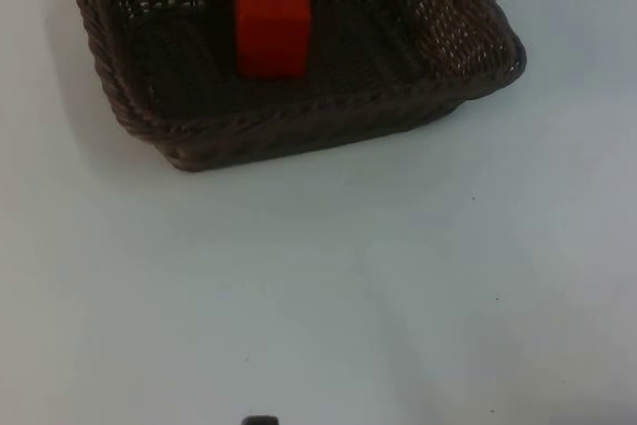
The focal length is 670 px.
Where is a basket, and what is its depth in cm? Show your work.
Position in the image: (318, 116)
Opposite edges: (102, 86), (505, 86)
Size in the image = 505 − 102 = 403 px
Actual size ≈ 27.3 cm
Depth = focal length × actual size ÷ size in the image = 670 × 27.3 ÷ 403 = 45.4 cm
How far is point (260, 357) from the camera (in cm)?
42.0
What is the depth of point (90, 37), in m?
0.438
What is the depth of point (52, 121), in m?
0.488
